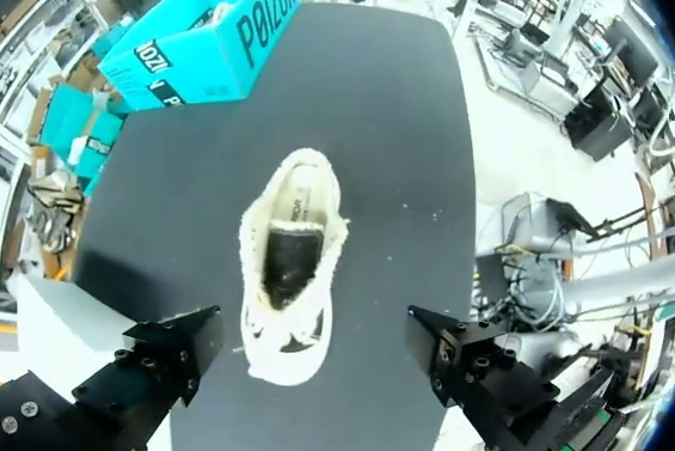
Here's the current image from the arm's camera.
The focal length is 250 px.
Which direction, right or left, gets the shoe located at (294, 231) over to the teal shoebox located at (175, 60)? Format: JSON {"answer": "left"}
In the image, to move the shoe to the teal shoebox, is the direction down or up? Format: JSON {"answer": "up"}
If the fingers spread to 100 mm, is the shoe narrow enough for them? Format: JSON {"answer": true}
